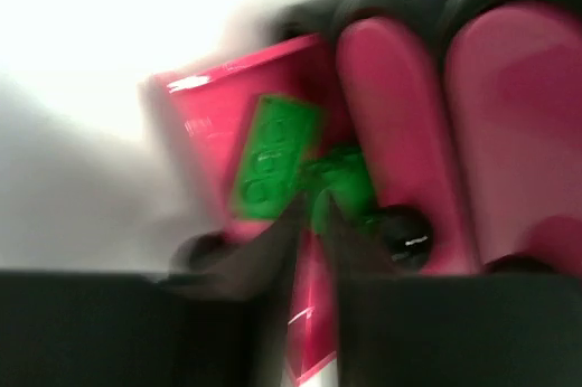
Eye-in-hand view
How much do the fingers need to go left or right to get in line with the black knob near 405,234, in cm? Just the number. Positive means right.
+3.6
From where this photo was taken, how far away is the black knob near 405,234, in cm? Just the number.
17.6
